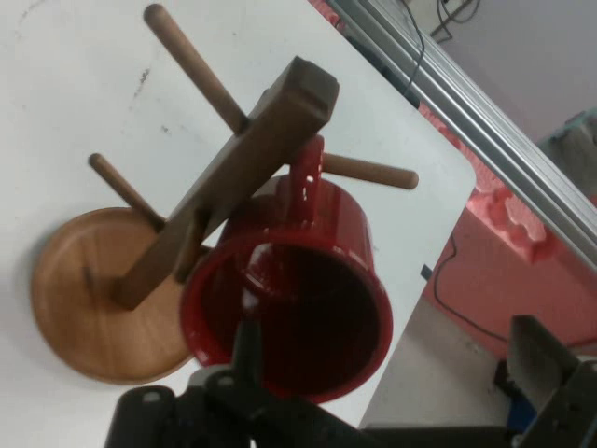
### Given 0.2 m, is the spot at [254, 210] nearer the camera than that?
no

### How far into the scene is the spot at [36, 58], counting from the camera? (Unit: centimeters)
roughly 52.0 cm

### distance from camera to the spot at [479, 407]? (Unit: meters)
roughly 1.350 m

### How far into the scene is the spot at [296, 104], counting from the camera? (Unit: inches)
roughly 8.6 in

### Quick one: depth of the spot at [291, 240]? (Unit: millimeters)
roughly 242 mm

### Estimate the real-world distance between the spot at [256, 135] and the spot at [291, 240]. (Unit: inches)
roughly 1.9 in

